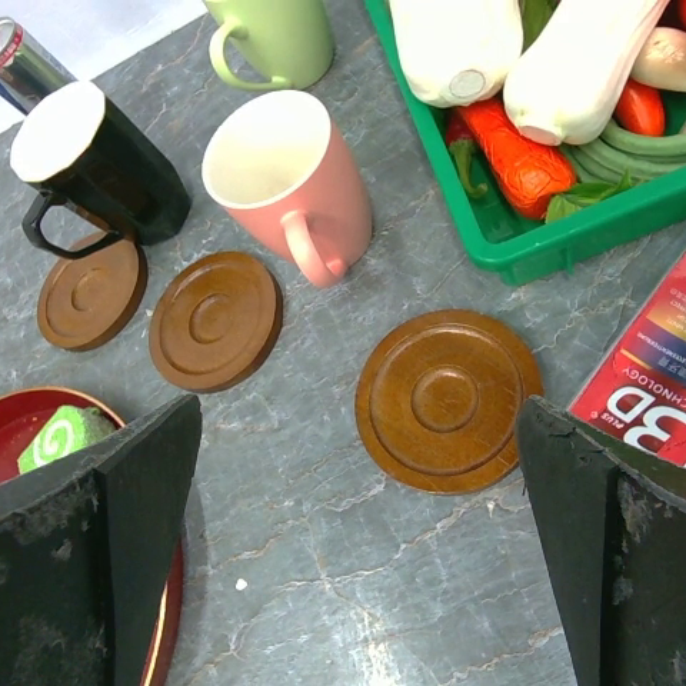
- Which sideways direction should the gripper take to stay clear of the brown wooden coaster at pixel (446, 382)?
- Left.
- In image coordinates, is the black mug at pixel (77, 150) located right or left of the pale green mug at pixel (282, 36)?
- Left.
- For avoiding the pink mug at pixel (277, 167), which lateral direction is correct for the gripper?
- Right.
